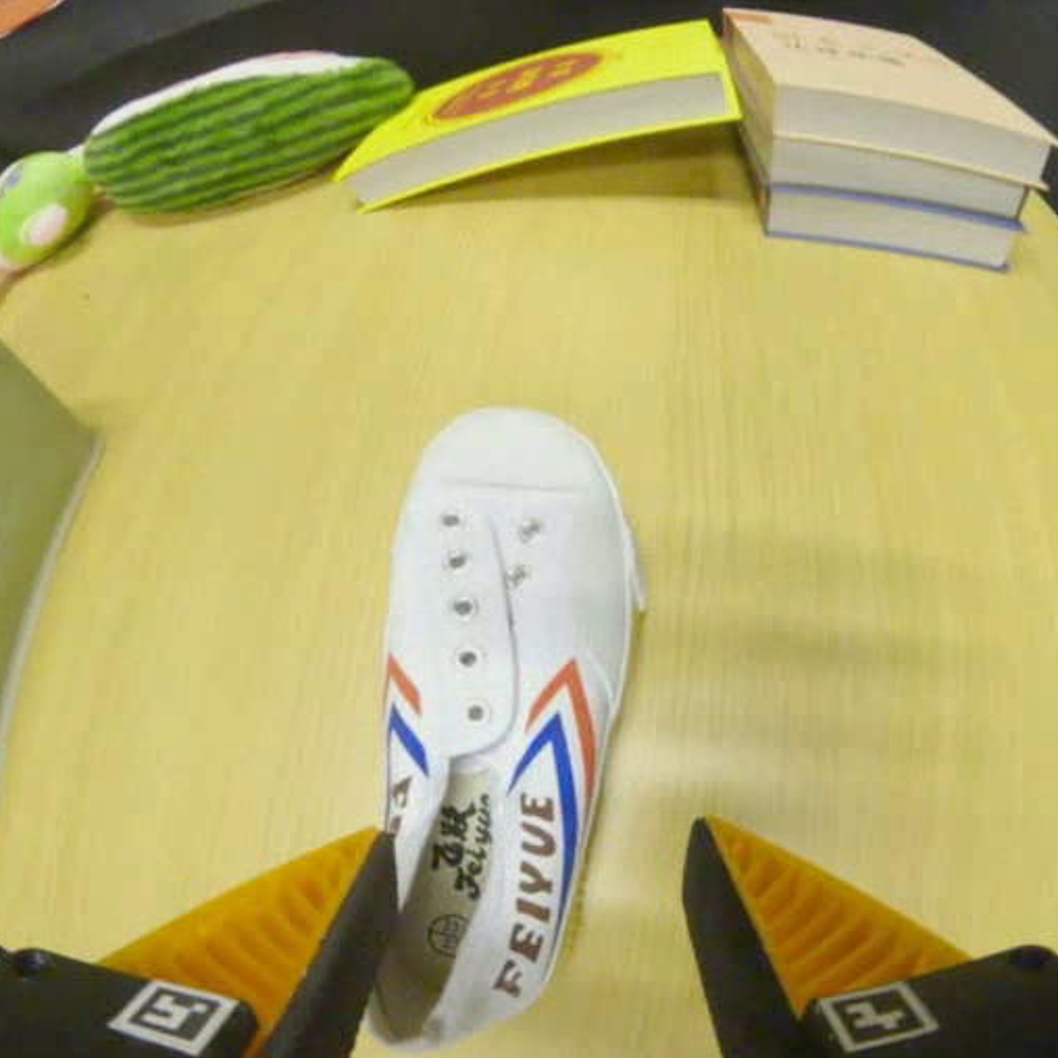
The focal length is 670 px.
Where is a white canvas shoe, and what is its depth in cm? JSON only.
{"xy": [517, 582], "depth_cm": 20.1}
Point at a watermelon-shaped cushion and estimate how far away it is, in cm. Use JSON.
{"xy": [248, 123], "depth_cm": 34.6}
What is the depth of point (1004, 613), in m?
0.219
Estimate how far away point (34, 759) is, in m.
0.253
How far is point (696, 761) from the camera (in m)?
0.213
